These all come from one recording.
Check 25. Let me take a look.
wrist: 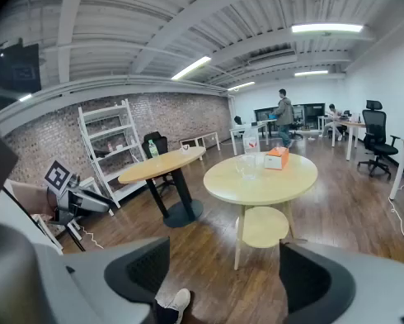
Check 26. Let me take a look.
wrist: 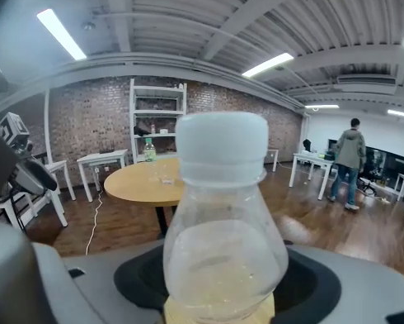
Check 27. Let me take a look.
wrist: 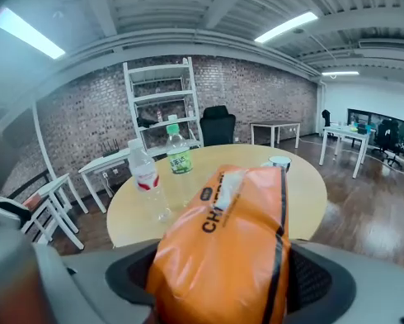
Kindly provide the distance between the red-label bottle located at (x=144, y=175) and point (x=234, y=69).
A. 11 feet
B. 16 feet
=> A. 11 feet
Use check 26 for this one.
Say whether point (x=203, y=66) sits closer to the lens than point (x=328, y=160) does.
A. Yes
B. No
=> B. No
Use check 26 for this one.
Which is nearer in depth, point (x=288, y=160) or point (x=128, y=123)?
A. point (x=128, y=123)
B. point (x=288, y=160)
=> A. point (x=128, y=123)
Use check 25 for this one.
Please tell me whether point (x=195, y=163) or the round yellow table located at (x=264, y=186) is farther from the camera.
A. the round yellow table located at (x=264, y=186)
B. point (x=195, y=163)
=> B. point (x=195, y=163)
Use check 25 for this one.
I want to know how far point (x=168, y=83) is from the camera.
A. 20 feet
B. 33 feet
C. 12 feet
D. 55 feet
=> C. 12 feet
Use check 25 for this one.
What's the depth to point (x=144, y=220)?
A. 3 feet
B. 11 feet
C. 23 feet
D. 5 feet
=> D. 5 feet
